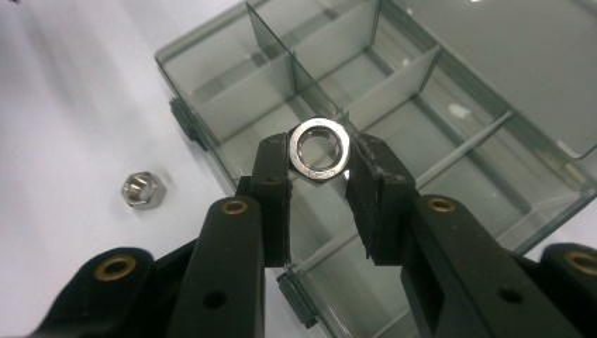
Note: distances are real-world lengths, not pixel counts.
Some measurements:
* **the point at 378,314 → the point at 176,210 length:** 130 millimeters
* **distance between the point at 504,213 and the point at 496,30:** 128 millimeters
* **distance camera to the point at 103,90:** 225 millimeters
* **camera-to-point at 378,314 distance:** 159 millimeters
* **camera range to the point at 496,30:** 208 millimeters
* **measured depth of the point at 176,210:** 189 millimeters
